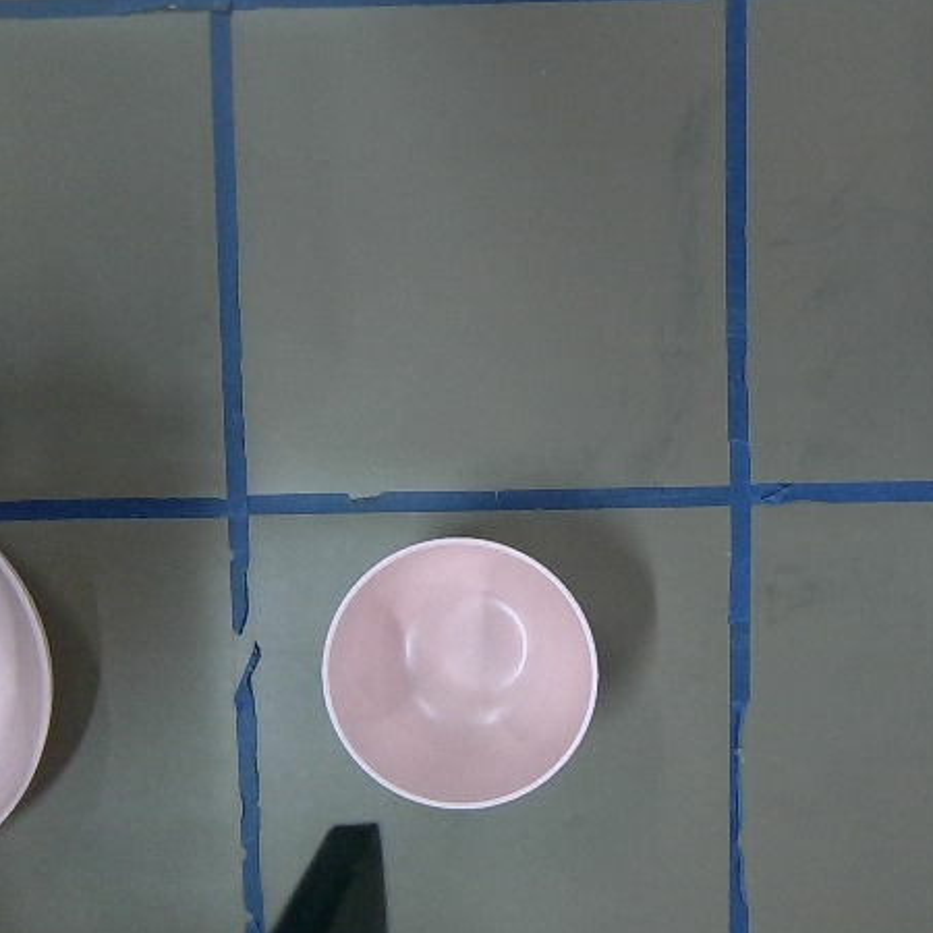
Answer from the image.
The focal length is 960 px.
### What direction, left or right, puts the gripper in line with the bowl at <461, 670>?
Left.

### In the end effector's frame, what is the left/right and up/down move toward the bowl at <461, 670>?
0.081 metres left / 0.059 metres down.

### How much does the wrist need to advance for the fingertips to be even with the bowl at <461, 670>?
Approximately 0.300 metres.

